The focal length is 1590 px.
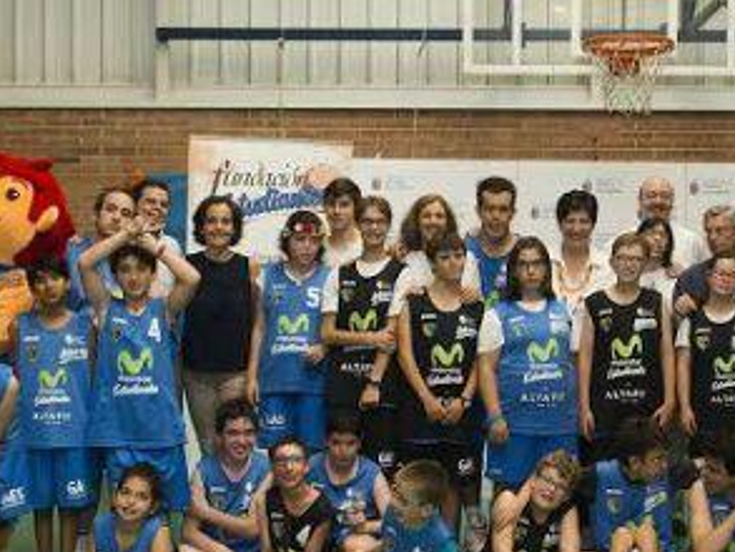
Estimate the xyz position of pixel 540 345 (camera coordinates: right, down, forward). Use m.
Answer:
(0.77, 0.31, 7.05)

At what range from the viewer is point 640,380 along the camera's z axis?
7.06 m

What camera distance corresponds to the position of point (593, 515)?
6823 millimetres

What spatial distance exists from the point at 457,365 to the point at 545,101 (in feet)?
14.4

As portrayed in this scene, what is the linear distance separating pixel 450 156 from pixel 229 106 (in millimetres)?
1586

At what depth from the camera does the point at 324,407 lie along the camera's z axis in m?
7.42

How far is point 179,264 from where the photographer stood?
6980 mm

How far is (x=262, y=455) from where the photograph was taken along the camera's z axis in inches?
274

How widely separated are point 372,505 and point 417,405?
60 cm

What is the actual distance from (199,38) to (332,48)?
3.08ft

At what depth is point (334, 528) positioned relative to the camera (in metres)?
6.66

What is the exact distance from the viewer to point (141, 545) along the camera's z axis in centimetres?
630

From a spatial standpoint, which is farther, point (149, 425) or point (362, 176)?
point (362, 176)

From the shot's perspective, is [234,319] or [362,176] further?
[362,176]

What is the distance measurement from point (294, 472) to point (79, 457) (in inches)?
39.1

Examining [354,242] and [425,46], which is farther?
[425,46]

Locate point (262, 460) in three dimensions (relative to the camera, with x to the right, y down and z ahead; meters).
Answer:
(-0.46, 0.80, 6.92)

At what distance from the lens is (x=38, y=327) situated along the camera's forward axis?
6839mm

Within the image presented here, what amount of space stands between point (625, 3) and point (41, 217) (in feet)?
15.0

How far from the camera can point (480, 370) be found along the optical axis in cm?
711

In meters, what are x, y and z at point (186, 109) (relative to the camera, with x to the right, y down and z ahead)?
(-1.26, -1.17, 11.32)
